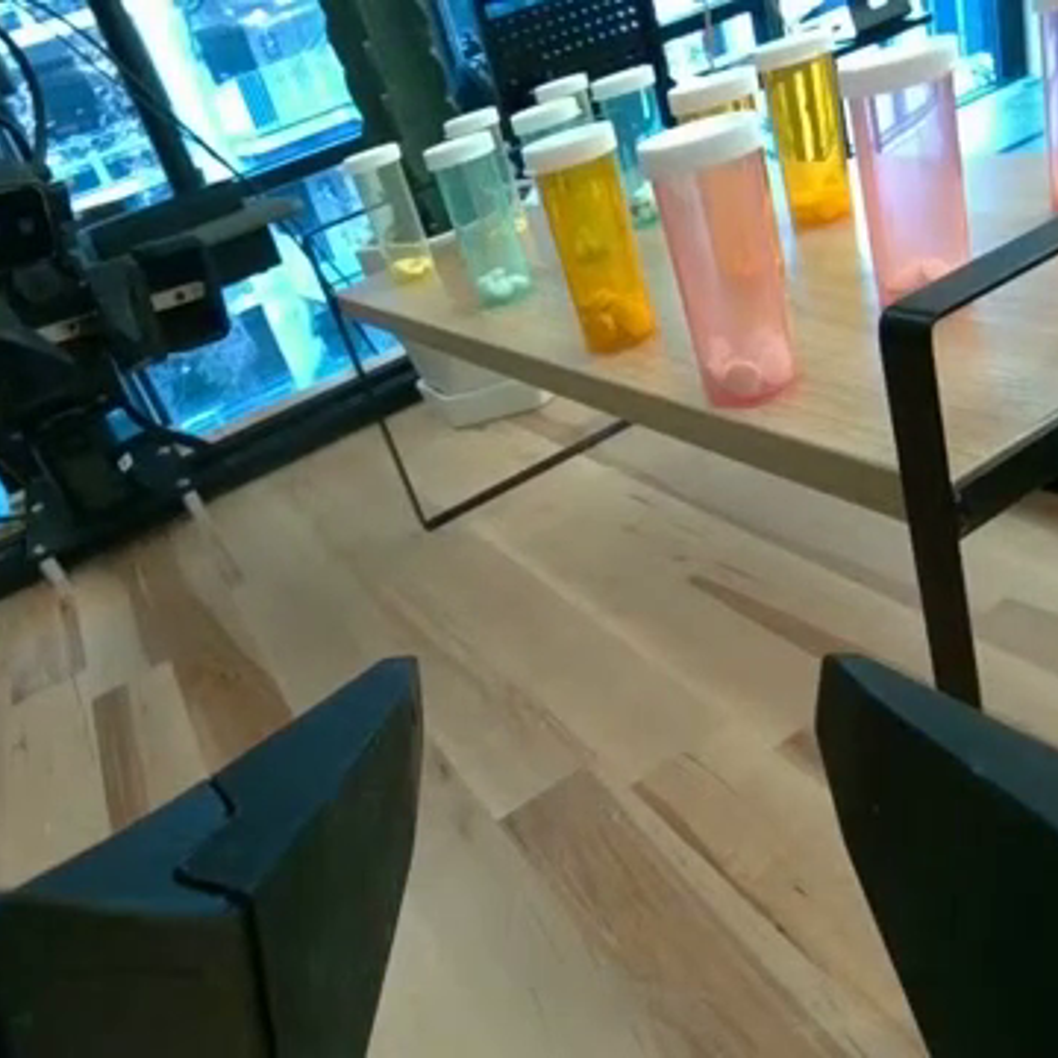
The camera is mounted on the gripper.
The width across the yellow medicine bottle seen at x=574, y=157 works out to twenty-one millimetres.
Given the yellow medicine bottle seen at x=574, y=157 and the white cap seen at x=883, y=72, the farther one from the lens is the yellow medicine bottle.
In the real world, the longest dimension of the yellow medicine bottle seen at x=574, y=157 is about sixty-one millimetres.
